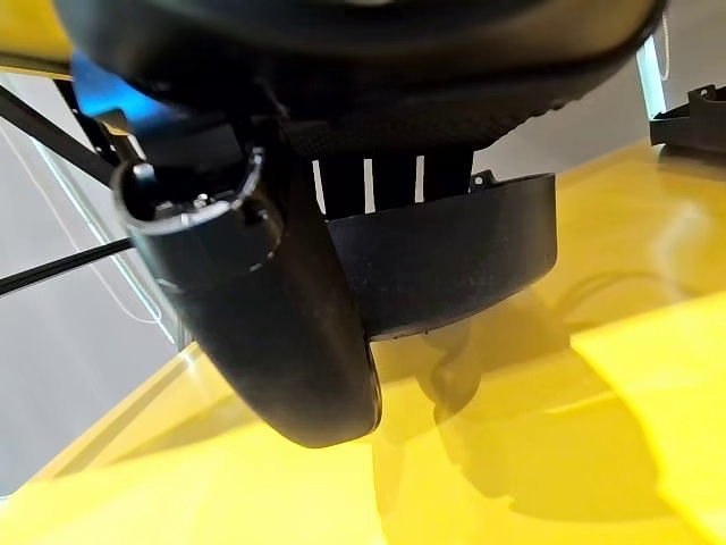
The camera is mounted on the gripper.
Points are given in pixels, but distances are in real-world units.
* **Euclidean distance point <636, 341> to point <345, 410>:** 0.14 m
* **point <538, 64> depth (from camera):** 0.05 m
* **point <90, 35>-point <463, 136> closer to camera:** point <90, 35>
